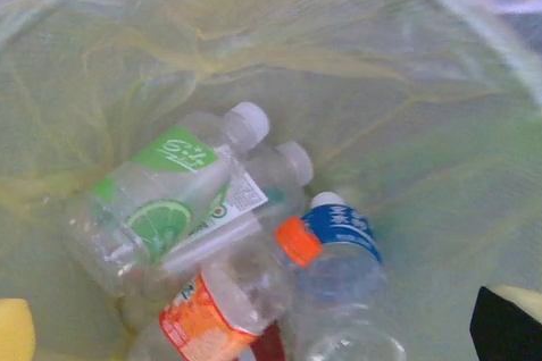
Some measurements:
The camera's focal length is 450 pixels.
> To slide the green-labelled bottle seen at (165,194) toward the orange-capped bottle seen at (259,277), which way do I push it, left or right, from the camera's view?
right
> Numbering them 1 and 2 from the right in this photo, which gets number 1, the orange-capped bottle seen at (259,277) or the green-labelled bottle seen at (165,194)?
the orange-capped bottle
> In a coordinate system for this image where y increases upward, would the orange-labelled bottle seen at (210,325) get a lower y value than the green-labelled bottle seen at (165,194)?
yes
